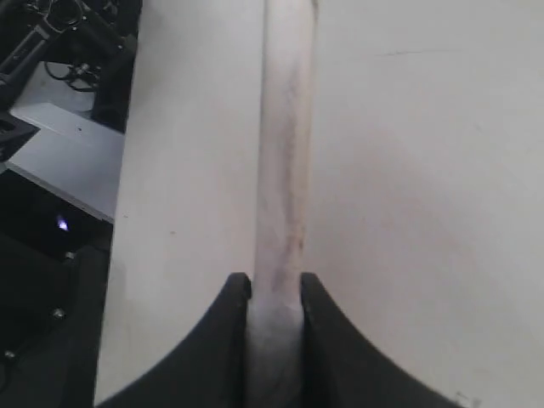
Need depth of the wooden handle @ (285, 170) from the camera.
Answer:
~3.6in
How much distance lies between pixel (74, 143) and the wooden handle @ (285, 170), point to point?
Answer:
~49.2in
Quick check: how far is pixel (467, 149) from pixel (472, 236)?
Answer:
~2.3in
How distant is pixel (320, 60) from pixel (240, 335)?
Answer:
~14.0in
